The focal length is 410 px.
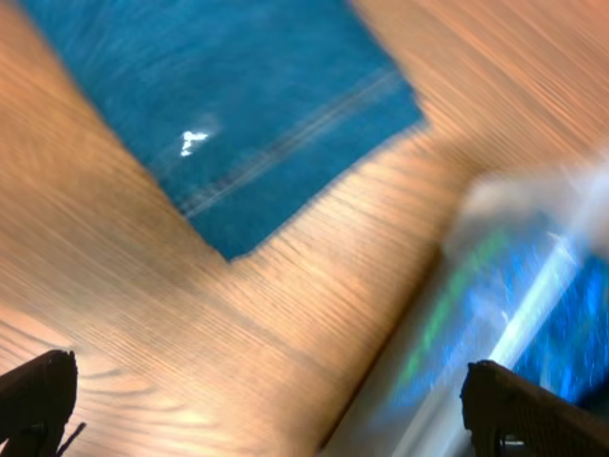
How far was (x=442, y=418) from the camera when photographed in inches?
9.02

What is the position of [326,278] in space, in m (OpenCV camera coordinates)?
(0.018, 0.041, 0.342)

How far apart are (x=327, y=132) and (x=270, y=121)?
0.135 ft

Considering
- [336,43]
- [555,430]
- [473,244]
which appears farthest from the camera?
[473,244]

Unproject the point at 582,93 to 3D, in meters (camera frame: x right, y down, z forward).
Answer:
(0.236, -0.115, 0.367)

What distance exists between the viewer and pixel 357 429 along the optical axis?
1.040 feet

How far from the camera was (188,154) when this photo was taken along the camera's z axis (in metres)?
0.26

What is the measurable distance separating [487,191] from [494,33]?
0.14m

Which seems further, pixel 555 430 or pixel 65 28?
pixel 65 28

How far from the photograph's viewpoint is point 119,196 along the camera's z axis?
0.30m

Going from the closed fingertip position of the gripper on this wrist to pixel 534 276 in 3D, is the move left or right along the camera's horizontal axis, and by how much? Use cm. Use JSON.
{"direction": "right", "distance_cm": 12.7}

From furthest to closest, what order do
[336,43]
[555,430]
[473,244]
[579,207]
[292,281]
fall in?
[292,281]
[473,244]
[336,43]
[579,207]
[555,430]

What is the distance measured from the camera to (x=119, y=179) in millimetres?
301

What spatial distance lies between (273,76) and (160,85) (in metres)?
0.07

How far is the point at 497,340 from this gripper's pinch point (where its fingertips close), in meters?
0.17

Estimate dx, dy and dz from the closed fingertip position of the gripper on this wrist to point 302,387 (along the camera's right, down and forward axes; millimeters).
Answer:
(6, 101, 255)

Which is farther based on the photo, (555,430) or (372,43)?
(372,43)

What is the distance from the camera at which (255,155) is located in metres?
0.27

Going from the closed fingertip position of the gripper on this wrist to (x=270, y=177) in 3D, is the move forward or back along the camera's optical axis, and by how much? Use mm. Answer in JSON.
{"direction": "forward", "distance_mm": 183}

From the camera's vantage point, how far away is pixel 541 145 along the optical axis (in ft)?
1.20

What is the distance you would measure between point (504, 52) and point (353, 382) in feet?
0.99

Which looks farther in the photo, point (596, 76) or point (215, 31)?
point (596, 76)

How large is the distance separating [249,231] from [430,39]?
0.697 ft

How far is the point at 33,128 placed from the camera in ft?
0.93

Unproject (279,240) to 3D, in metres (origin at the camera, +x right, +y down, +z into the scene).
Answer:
(-0.020, 0.010, 0.331)

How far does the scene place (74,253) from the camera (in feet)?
0.99

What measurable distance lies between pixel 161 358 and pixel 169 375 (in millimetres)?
15
